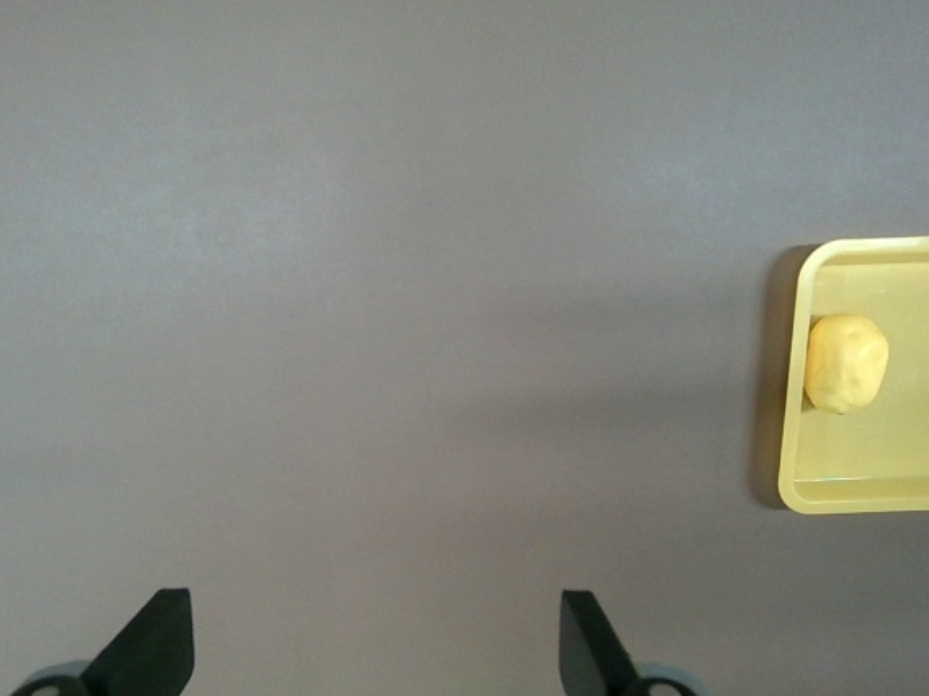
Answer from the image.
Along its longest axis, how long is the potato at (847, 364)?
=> 94 mm or so.
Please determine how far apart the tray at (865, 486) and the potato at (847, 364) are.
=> My estimate is 147 mm.
